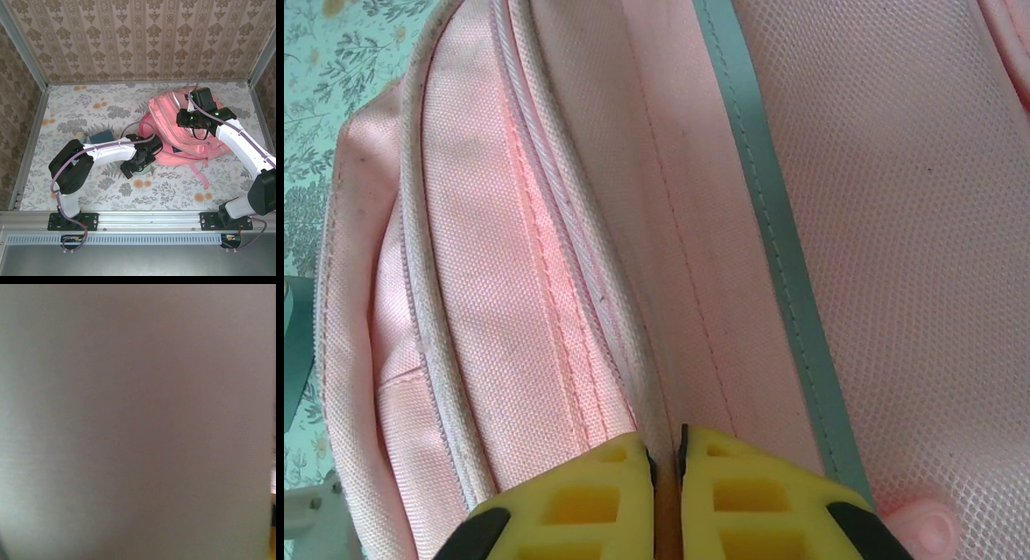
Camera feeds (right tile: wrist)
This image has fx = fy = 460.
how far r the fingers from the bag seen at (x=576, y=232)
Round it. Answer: 5 centimetres
